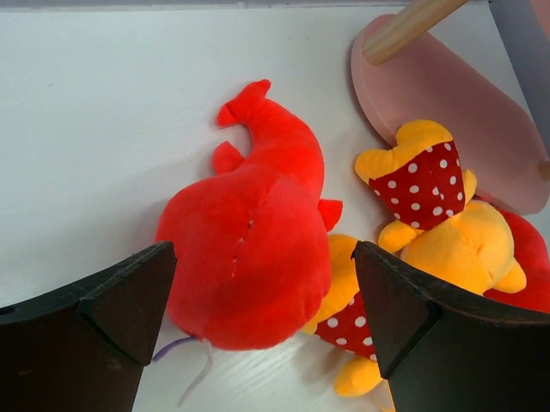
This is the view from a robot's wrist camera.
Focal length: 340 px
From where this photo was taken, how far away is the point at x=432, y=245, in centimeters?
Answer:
32.0 cm
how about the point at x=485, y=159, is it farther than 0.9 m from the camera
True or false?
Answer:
false
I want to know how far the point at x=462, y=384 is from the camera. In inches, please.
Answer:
2.7 in
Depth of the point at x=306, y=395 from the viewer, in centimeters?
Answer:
28.6 cm
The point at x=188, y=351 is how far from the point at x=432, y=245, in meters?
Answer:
0.237 m
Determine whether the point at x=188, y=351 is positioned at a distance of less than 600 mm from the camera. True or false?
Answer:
true
